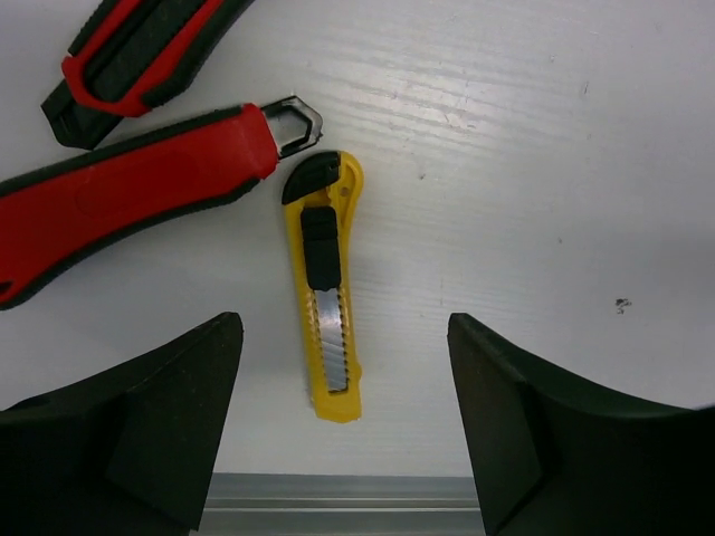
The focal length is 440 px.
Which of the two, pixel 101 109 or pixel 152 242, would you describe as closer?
pixel 101 109

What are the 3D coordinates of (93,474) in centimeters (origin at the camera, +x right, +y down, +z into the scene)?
(-4.2, 3.1, 6.8)

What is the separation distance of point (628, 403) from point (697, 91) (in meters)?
0.193

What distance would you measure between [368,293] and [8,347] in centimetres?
15.5

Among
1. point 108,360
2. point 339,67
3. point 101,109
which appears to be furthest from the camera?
point 108,360

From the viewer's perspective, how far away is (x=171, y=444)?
0.313ft

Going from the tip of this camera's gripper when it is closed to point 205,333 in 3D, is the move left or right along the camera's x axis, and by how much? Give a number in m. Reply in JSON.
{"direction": "left", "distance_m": 0.037}

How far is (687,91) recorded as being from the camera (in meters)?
0.194

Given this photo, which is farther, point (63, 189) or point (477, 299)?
point (477, 299)

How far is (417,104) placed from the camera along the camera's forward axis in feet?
0.580

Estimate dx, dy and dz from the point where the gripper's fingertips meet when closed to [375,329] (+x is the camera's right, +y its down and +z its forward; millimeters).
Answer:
(13, 10, 58)

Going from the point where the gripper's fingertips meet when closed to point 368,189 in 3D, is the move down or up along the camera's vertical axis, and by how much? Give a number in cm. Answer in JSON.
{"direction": "up", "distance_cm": 5.2}

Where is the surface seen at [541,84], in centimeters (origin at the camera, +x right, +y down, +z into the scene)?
(7.6, -8.0, 18.2)

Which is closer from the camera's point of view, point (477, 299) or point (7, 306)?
point (7, 306)

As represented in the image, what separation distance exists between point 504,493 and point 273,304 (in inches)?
5.01

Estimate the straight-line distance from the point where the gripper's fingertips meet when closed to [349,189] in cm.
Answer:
6.0

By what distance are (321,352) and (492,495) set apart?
0.361ft

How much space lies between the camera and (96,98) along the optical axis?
145 millimetres

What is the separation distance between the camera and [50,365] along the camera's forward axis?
187 millimetres

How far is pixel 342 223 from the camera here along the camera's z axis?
0.183 meters

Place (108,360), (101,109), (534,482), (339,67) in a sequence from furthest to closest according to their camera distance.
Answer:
(108,360), (339,67), (101,109), (534,482)

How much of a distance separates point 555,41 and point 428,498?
24.1 centimetres

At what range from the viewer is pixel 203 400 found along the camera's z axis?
114 mm

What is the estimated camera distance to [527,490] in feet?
0.266

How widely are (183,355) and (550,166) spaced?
0.171 meters

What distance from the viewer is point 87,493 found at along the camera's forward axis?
0.222ft

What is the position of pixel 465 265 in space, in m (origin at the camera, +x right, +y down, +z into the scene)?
(0.049, -0.004, 0.204)
